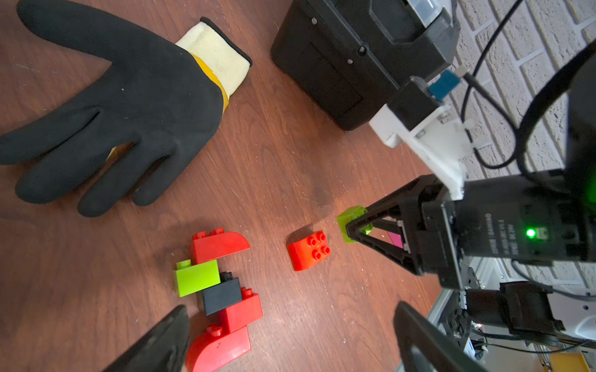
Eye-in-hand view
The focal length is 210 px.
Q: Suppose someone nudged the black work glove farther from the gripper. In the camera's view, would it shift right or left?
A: left
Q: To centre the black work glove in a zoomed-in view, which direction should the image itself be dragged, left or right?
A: right
